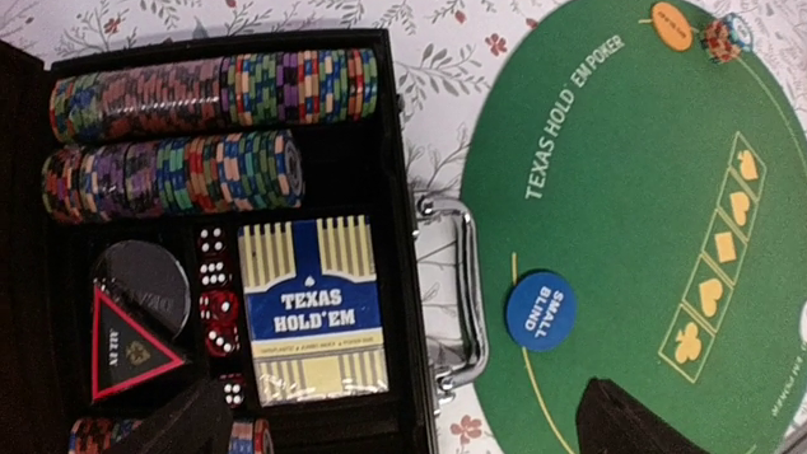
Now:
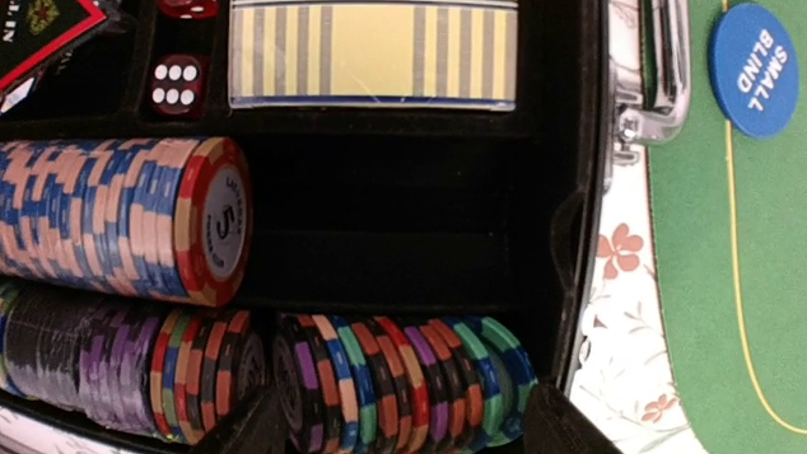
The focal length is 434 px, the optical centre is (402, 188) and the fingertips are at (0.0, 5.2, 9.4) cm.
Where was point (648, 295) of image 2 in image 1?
[492, 446]
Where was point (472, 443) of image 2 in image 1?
out of view
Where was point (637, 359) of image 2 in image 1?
out of view
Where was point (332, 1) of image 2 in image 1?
[301, 358]
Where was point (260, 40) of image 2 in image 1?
[271, 376]
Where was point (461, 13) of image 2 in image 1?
[358, 355]
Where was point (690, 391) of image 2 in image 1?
out of view
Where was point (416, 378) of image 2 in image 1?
out of view
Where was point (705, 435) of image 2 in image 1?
out of view
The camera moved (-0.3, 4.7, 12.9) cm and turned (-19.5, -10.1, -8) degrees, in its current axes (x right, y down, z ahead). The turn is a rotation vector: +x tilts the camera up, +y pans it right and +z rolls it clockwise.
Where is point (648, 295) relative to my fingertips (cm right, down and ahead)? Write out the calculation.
In image 1: (492, 446)
Lens distortion: too large to triangulate
Estimated depth ≈ 13.0 cm
Right of the camera ≈ 8.5 cm
Down from the camera ≈ 3.7 cm
From the fingertips = (right, down, depth) - fingertips = (8.5, 3.7, 13.0) - (0.0, 5.2, 9.4) = (8.5, -1.5, 3.6) cm
If I closed now, would that point be between the fingertips? no
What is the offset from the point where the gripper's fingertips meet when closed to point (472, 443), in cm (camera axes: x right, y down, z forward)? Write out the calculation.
In image 1: out of view, so can't triangulate
Estimated depth ≈ 9.2 cm
Right of the camera ≈ 1.7 cm
Down from the camera ≈ 6.2 cm
From the fingertips = (right, down, depth) - fingertips = (1.7, 6.2, 9.2) - (0.0, 5.2, 9.4) = (1.7, 1.0, -0.2) cm
If I closed now, would that point be between the fingertips? yes
